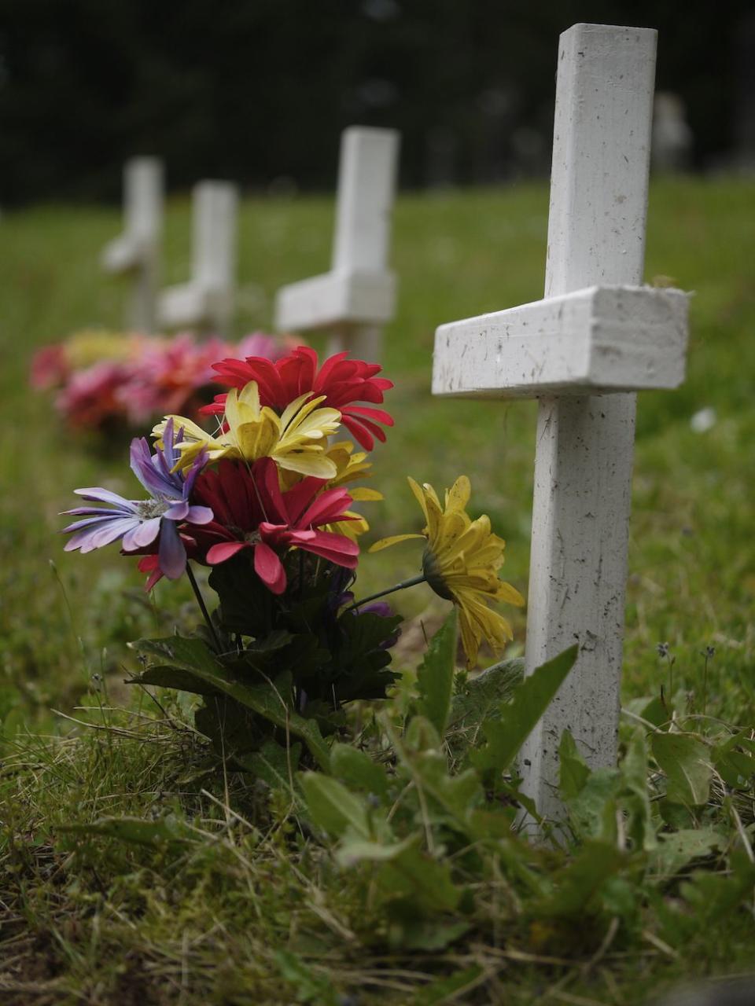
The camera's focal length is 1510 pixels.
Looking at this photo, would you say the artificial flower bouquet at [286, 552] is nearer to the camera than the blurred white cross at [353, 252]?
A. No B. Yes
B
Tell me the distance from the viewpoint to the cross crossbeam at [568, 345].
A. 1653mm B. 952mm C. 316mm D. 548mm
B
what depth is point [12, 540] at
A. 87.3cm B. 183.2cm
B
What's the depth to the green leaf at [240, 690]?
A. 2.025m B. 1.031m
B
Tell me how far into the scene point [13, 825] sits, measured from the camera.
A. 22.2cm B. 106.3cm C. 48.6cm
B
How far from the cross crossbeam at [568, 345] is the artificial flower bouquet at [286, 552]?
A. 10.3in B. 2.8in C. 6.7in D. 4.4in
A
